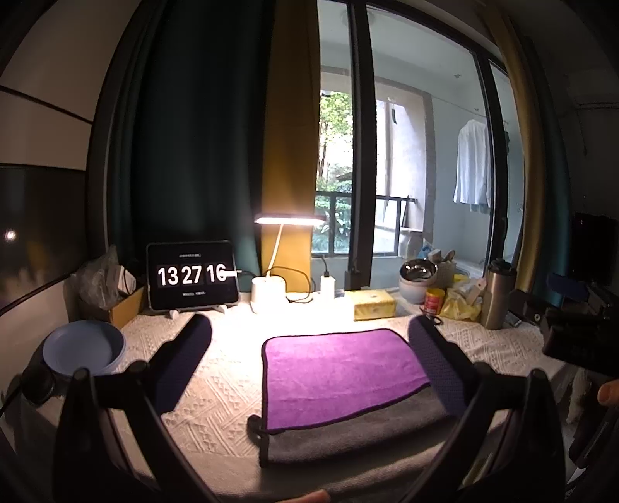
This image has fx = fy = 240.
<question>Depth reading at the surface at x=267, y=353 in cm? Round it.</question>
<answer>42 cm.</answer>
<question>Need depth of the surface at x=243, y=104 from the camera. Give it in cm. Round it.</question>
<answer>52 cm.</answer>
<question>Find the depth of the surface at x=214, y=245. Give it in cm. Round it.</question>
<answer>63 cm.</answer>
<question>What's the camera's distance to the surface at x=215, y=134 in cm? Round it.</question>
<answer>55 cm.</answer>
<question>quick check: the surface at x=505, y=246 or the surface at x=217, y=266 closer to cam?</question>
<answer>The surface at x=217, y=266.</answer>
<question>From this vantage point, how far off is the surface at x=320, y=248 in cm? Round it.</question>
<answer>241 cm.</answer>
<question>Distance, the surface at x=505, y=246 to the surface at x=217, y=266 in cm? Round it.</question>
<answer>138 cm.</answer>
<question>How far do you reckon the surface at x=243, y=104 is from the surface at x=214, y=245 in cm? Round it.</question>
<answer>39 cm.</answer>
